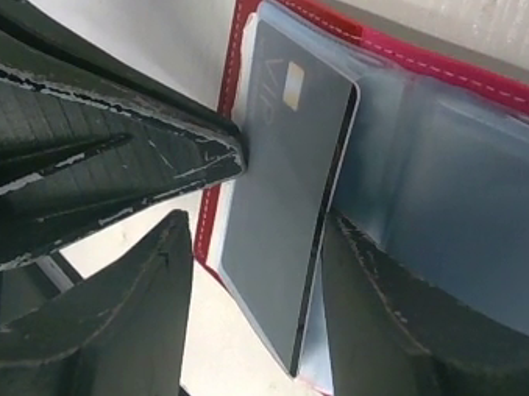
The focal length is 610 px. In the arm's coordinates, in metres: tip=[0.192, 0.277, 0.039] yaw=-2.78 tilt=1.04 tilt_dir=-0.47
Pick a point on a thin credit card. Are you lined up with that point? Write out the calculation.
Thin credit card: pixel (300, 100)
Where the gripper would land if lowered straight down: (306, 210)
Gap right in the image ≈ -0.003 m
Gap up in the image ≈ 0.029 m
Image right, in the arm's axes = (cos(yaw), sin(yaw)) = (cos(-2.78), sin(-2.78)) = (-0.935, -0.354)
Image up, in the arm's axes = (-sin(yaw), cos(yaw)) = (0.354, -0.935)
Move = gap right × image right + gap up × image up = -0.003 × (-0.935, -0.354) + 0.029 × (0.354, -0.935) = (0.013, -0.026) m
Goal = tip + move = (0.192, 0.277) + (0.013, -0.026) = (0.205, 0.251) m
Length of the move = √(0.013² + (-0.026)²) = 0.029 m
Lined up (within 0.02 m)? 0.029 ≥ 0.02, so no
